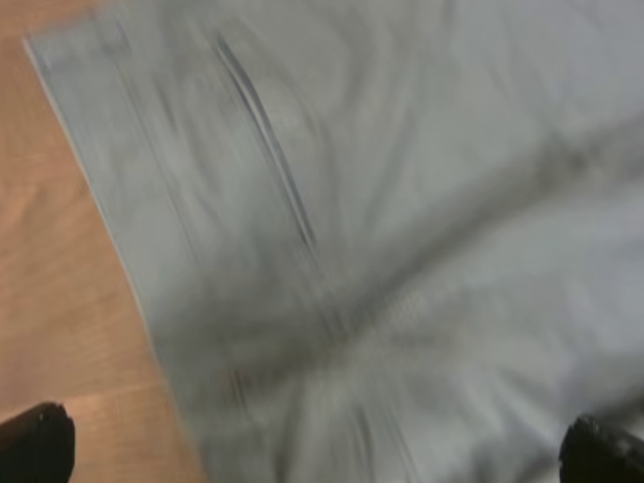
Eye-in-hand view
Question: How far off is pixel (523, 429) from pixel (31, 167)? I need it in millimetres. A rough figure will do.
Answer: 323 mm.

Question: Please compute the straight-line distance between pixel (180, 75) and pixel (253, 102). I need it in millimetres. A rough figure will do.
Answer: 45 mm.

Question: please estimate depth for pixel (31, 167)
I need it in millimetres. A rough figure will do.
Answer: 299 mm.

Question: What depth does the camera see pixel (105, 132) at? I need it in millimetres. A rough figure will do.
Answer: 300 mm.

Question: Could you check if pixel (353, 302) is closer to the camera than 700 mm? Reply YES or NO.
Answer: YES.

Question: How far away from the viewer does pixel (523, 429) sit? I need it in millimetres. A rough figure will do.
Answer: 294 mm.

